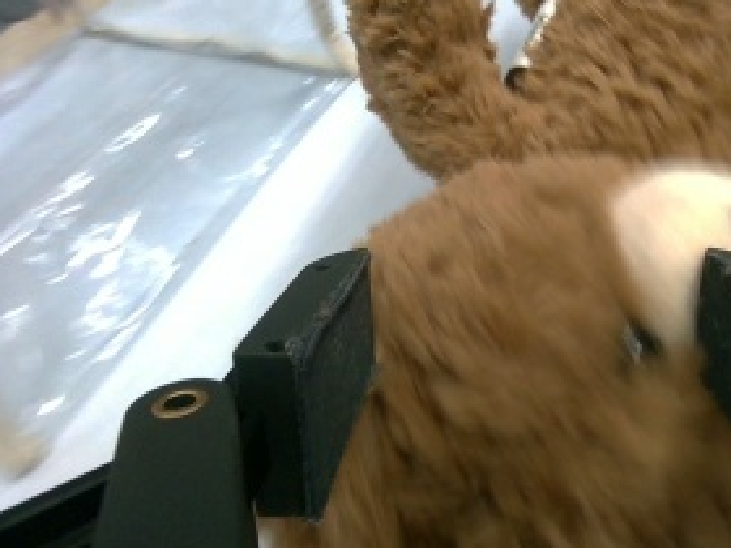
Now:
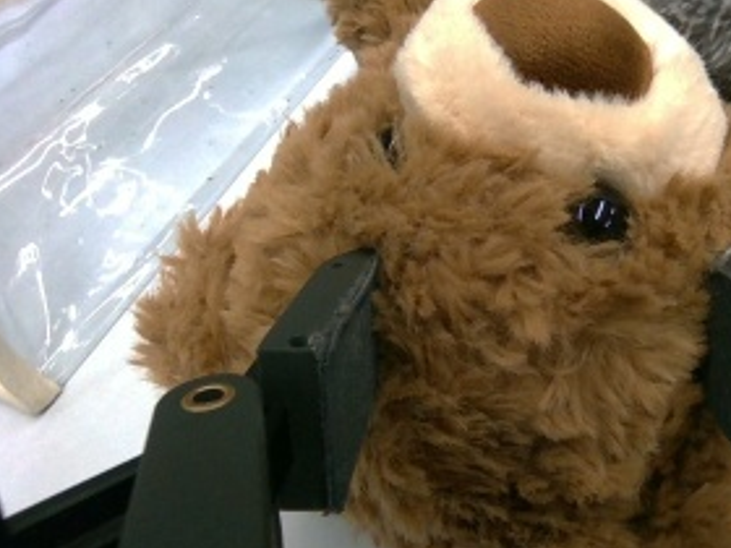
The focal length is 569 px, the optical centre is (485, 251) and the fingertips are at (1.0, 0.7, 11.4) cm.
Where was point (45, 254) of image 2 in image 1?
[32, 319]
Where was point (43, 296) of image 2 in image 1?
[28, 359]
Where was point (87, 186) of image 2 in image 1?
[74, 253]
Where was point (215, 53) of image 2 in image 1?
[197, 123]
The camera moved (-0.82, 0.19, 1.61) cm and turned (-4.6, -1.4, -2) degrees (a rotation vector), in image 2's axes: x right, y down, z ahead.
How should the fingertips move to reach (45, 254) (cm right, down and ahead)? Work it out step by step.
In image 1: (32, 319)
Lens distortion: small
Corrected for the turn = (32, 319) rotated by (4.6, 1.4, 2) degrees = (55, 257)
Shift in x = 55 − 45 = 10 px
Pixels from centre = 55 − 485 = -430 px
Depth = (focal length × move right − pixels from centre × move ahead) / shift = (569 × (-0.82) − (-430) × 1.61) / 10 = (-466.58 − (-692.3)) / 10 = 225.72 / 10 = 22.6 cm
Right of the camera ≈ -17.7 cm
Down from the camera ≈ 0.1 cm
Offset = (right, down, depth) − fingertips = (-17.7, 0.1, 22.6) − (1.0, 0.7, 11.4) = (-18.7, -0.6, 11.2) cm
Between the fingers? no
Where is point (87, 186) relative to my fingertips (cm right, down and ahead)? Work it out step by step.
In image 1: (74, 253)
Lens distortion: small
Corrected for the turn = (74, 253) rotated by (4.6, 1.4, 2) degrees = (94, 194)
Shift in y = 194 − 186 = 8 px, too small to triangulate
Estimated depth ≈ 24.4 cm
Right of the camera ≈ -17.3 cm
Down from the camera ≈ -2.8 cm
Offset = (right, down, depth) − fingertips = (-17.3, -2.8, 24.4) − (1.0, 0.7, 11.4) = (-18.3, -3.5, 13.0) cm
Between the fingers? no
